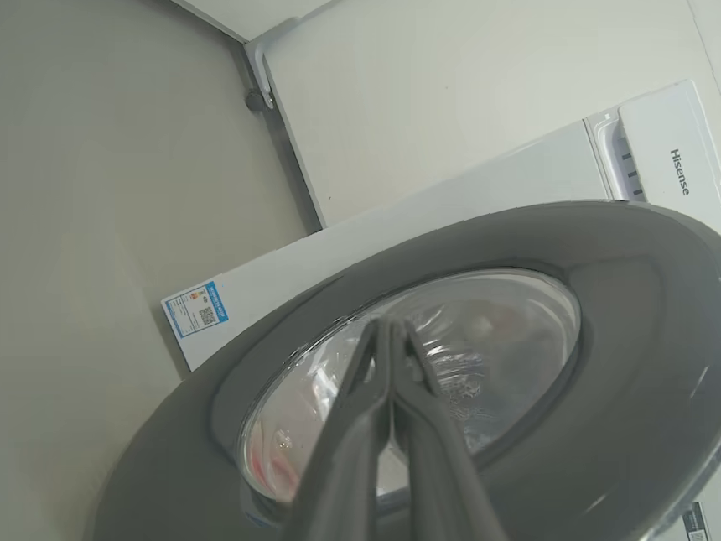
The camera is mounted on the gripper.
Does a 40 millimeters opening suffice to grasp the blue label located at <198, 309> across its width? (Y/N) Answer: N
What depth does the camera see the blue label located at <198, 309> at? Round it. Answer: 0.64 meters
